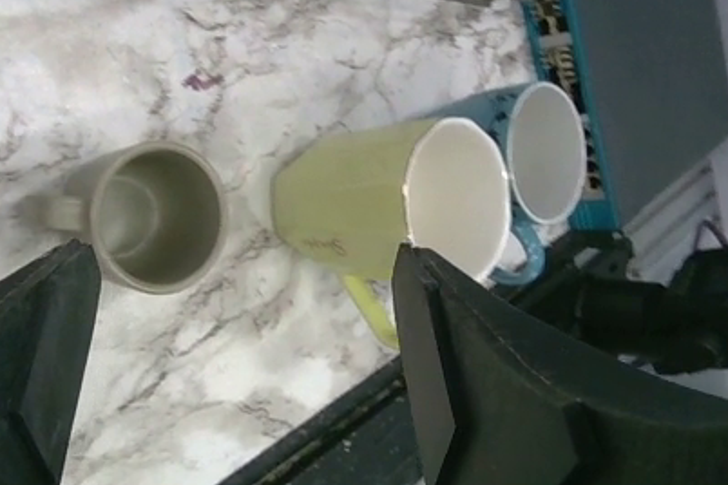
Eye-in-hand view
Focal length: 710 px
Query: If some code reports x(the blue mug located at 533,120) > x(the grey-beige mug located at 147,201) for this photo, which way across the image, right or left, does its x-axis run?
1: left
2: right
Result: 2
Query: If you rotated this photo by 180 degrees, would the pale yellow mug located at 397,205 be the higher of the two, compared with the blue mug located at 533,120?
1: no
2: yes
Result: 2
Query: When passing the grey-beige mug located at 147,201 over to the blue mug located at 533,120, does the object travel rightward in the photo?
1: no
2: yes
Result: 2
